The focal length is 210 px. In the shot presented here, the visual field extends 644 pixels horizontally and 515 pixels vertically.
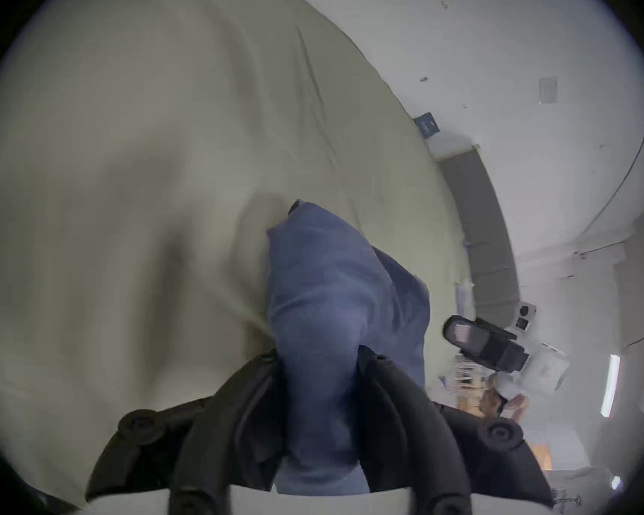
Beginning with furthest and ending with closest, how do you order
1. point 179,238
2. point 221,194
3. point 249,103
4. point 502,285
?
point 502,285, point 249,103, point 221,194, point 179,238

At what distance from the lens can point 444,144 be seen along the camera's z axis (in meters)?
1.14

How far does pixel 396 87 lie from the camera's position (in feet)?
2.65

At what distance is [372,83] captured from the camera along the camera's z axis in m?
0.50

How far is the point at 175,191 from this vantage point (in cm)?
9.8

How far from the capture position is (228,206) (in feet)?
0.40

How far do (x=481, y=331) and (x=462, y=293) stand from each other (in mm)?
794

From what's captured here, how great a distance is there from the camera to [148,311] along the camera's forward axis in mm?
80

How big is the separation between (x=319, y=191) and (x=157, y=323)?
16.6 cm

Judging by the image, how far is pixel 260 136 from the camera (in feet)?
0.48

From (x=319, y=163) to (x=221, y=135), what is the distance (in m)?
0.10

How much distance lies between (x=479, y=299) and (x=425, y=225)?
0.73 meters

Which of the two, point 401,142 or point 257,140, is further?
point 401,142

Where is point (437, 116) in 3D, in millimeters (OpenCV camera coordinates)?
(674, -829, 943)

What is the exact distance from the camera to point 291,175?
0.17m

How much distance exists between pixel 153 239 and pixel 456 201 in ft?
4.46

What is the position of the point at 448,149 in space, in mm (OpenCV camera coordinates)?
(858, -739, 1163)

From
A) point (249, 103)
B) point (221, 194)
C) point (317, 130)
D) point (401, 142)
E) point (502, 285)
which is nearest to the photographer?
point (221, 194)

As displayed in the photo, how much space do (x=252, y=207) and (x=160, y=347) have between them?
4.02 inches

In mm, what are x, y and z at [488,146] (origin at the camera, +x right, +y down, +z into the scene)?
(1174, -793, 1062)

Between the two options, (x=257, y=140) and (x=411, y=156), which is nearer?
(x=257, y=140)

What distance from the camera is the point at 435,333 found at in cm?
44.6

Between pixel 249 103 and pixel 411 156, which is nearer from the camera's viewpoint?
pixel 249 103
